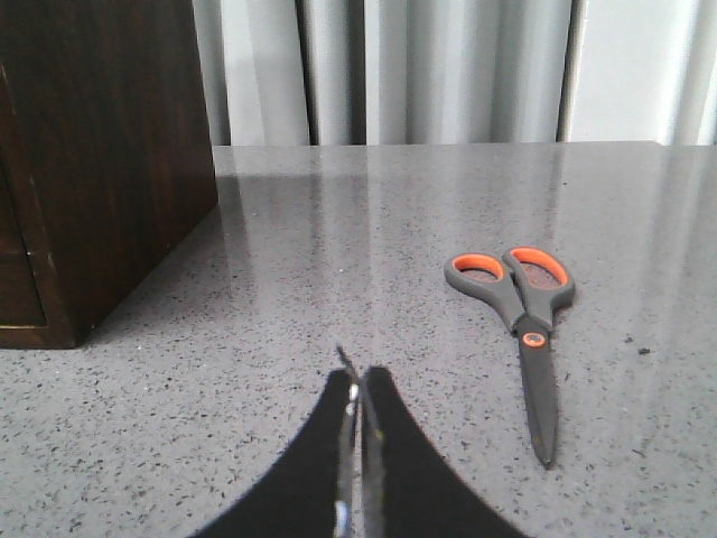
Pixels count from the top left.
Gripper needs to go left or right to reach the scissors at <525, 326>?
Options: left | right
right
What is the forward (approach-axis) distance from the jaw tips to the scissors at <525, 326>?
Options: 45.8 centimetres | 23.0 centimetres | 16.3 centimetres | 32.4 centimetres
16.3 centimetres
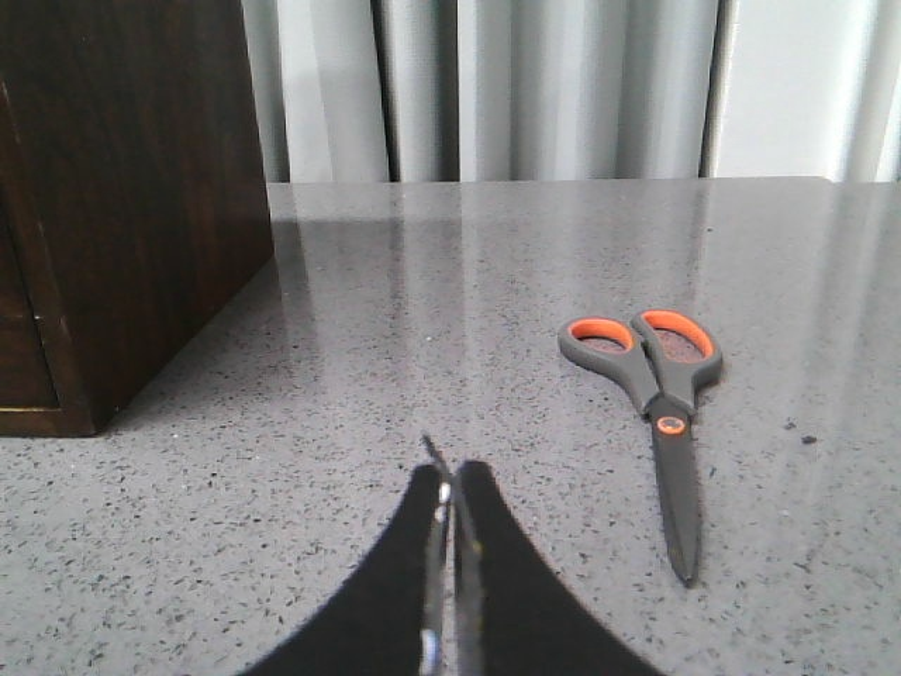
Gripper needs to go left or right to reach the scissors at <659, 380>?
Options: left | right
right
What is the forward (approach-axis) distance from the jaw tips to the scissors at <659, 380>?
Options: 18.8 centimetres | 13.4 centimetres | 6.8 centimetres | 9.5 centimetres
18.8 centimetres
